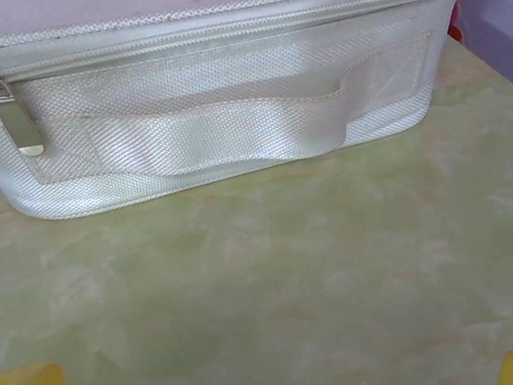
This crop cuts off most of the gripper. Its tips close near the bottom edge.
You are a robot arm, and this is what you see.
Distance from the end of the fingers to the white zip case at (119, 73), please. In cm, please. 13.2 cm away.
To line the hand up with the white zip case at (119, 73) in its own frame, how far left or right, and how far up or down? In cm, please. It's 6.1 cm to the left and 4.9 cm up in the gripper's frame.
